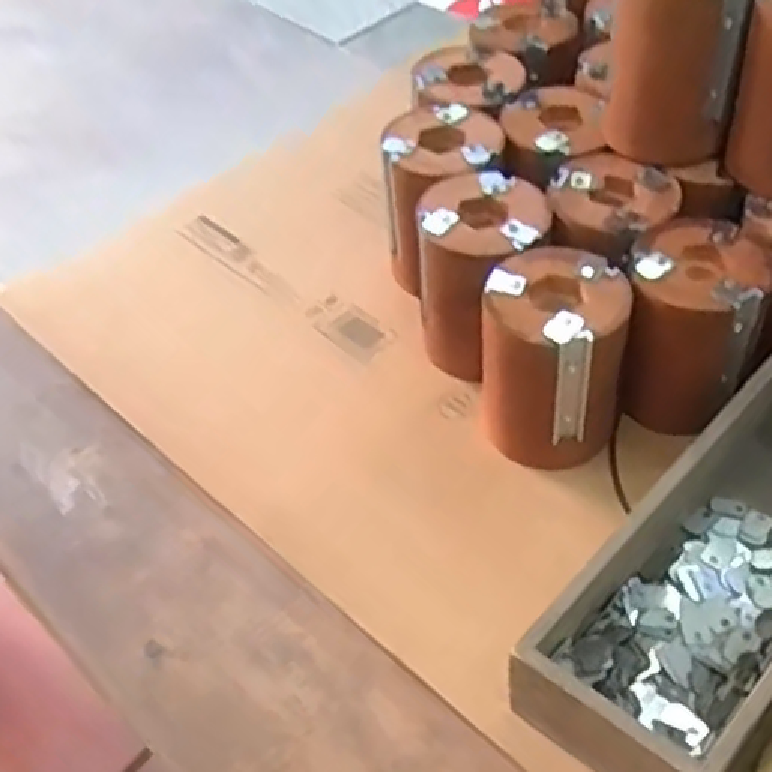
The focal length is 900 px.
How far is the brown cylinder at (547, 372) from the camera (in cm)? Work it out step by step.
Edge pixels: (550, 246), (550, 471)
Actual span ≈ 12.9 cm
Span in the image = 471 - 246 = 225 px
Depth = focal length · actual span / span in the image = 900 · 12.9 / 225 = 51.6 cm
